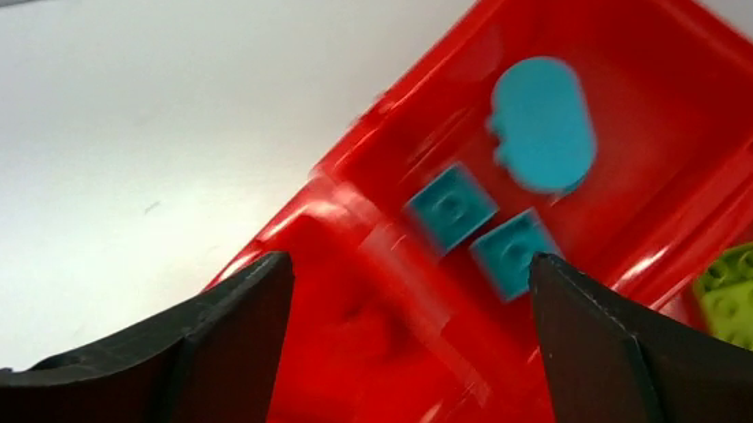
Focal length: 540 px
The side-to-side move that centers the gripper on the cyan lego seen at column 504, row 251 is 4.4 centimetres to the right.
In this image, the cyan-blue lego seen at column 454, row 205 sits on the gripper's right.
The fingertips would draw even with the cyan-blue lego seen at column 454, row 205 after a forward move of 8.2 centimetres.
